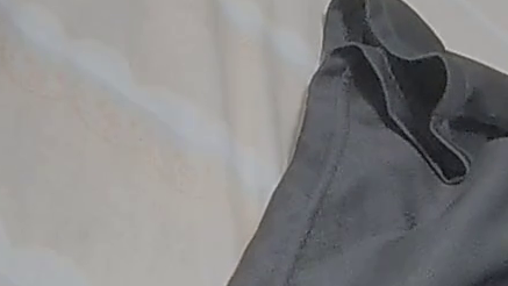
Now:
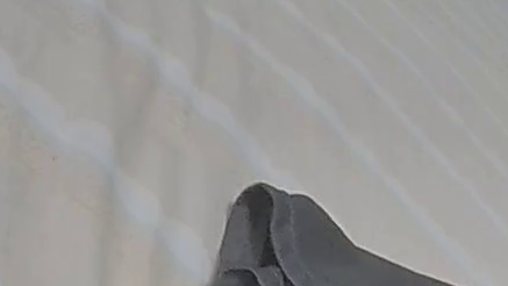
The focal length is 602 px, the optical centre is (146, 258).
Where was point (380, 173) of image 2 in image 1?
out of view
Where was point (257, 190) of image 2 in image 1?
out of view
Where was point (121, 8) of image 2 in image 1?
out of view
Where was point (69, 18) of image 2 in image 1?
out of view
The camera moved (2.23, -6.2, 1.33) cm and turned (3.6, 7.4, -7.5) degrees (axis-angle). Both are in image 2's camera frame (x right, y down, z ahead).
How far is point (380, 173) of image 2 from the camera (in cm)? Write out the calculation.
Match in image 1: out of view, so can't triangulate
Depth ≈ 33.5 cm
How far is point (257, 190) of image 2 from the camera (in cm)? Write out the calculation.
Match in image 1: out of view, so can't triangulate
Depth ≈ 24.6 cm
